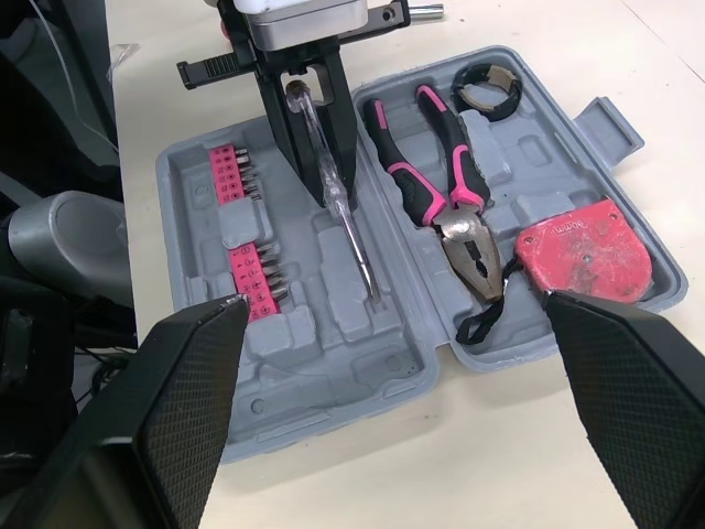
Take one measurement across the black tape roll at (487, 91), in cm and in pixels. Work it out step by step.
Physical size ~ 4.4 cm
Opposite edges: (454, 81), (519, 101)
Apparent size = sqrt((519 - 454)**2 + (101 - 81)**2) = 68 px
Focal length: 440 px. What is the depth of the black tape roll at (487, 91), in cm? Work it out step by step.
Distance from the camera = focal length * physical size / apparent size = 440 * 4.4 / 68 = 28.5 cm
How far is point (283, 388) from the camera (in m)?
0.216
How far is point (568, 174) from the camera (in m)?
0.249
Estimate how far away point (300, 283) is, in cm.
23.9
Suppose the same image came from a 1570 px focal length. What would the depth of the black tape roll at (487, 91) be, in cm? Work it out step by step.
Distance from the camera = focal length * physical size / apparent size = 1570 * 4.4 / 68 = 101.6 cm
